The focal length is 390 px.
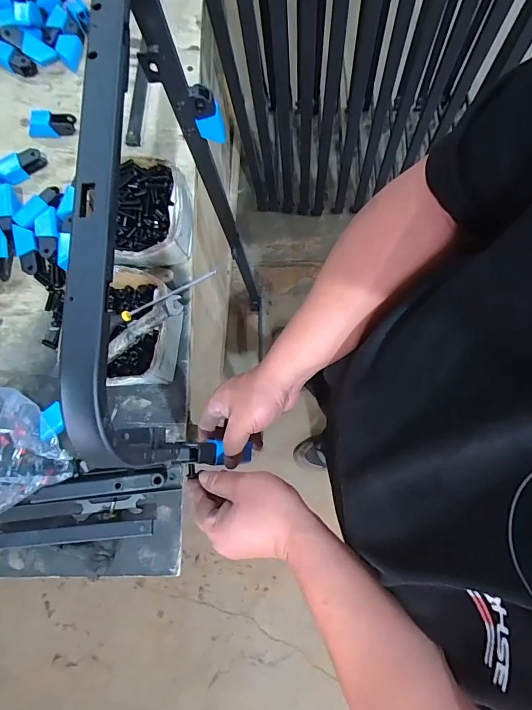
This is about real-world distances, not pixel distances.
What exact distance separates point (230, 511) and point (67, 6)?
3.338 ft

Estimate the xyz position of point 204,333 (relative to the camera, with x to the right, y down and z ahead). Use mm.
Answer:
(-167, -57, 1052)

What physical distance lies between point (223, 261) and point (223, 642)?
1.180 m

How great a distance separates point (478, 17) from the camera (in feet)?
2.675

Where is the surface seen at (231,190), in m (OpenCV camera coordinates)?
(-0.131, -0.632, 1.499)

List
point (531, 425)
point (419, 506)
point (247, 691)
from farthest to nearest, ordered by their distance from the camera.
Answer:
point (247, 691)
point (419, 506)
point (531, 425)

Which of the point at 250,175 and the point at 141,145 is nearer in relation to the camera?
the point at 141,145

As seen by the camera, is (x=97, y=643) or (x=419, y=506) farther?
(x=97, y=643)

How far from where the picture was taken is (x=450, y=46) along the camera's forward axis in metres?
0.907

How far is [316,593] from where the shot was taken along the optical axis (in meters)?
0.324

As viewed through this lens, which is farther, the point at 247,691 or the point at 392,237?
the point at 247,691

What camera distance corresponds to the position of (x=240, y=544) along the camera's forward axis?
1.200 ft

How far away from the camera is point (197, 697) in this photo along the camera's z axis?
1165mm

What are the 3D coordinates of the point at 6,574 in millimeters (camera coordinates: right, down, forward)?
(-360, 305, 543)

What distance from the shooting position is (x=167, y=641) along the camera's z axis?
1.206 m

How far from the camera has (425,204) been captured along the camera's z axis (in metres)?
0.322

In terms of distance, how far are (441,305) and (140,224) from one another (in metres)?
0.481

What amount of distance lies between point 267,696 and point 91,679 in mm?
540

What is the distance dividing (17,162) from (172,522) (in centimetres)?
65.8

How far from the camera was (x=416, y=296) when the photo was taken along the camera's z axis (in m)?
0.321

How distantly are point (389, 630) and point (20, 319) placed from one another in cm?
64.6

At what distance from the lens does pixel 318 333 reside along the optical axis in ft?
1.308

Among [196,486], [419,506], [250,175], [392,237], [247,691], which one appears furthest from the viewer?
[250,175]
